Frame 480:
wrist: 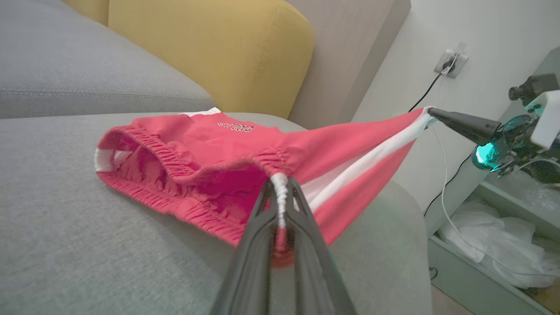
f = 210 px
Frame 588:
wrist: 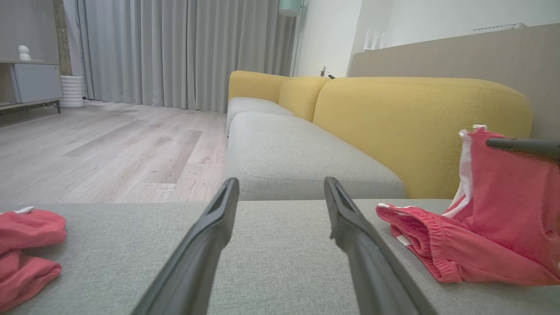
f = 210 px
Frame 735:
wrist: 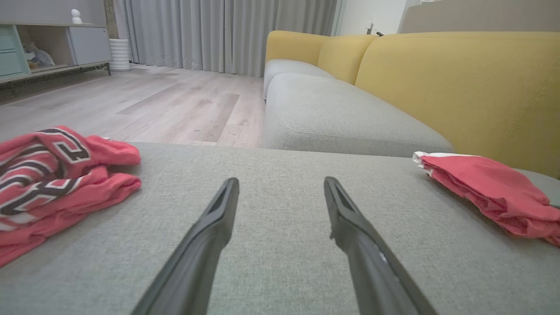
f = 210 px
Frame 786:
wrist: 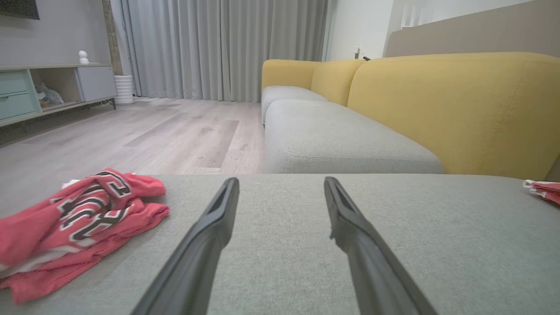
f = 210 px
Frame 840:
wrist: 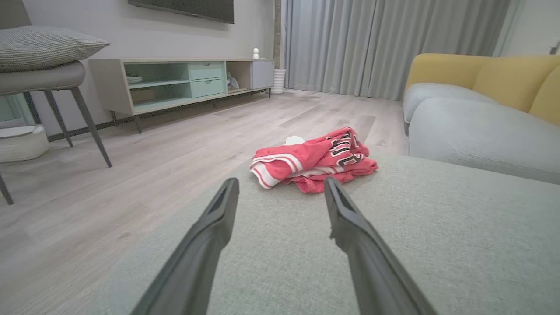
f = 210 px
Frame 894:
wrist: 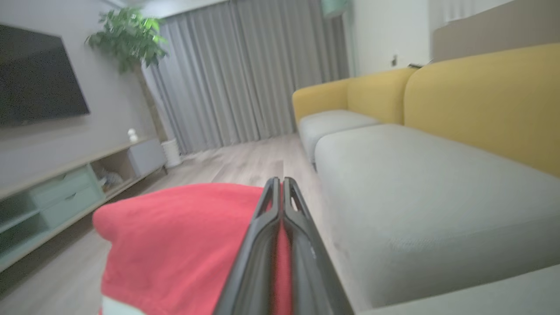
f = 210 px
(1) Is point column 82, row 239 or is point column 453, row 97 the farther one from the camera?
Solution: point column 82, row 239
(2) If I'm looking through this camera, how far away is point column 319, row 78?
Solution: 331.8 centimeters
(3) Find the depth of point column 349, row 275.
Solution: 81.8 centimeters
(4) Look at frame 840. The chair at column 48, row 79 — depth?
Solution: 80.3 centimeters
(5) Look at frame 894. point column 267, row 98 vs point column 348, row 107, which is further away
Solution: point column 267, row 98
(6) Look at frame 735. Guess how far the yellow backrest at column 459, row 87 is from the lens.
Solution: 69.4 centimeters
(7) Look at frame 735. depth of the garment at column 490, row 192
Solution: 22.6 centimeters
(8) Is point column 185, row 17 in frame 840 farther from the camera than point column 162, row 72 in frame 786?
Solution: no
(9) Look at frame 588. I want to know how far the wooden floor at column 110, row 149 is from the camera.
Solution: 143.7 centimeters
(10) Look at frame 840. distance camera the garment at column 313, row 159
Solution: 30.1 centimeters
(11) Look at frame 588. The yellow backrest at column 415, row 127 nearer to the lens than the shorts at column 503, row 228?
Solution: no
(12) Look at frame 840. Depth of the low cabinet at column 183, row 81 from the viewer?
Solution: 181.6 centimeters
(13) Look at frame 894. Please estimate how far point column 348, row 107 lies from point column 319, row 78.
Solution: 105.9 centimeters
